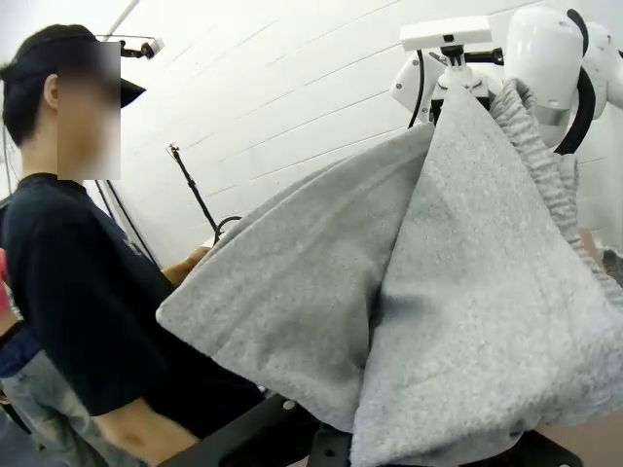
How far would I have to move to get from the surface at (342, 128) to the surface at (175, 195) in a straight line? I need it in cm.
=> 151.0 centimetres
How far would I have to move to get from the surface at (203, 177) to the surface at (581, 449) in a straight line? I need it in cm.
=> 248.4 centimetres
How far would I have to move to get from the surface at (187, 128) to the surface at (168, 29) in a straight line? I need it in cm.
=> 69.9 centimetres
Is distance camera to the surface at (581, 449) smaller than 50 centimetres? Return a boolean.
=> True
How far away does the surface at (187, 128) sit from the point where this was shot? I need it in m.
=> 2.228 metres
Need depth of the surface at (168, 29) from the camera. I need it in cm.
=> 183.2 centimetres
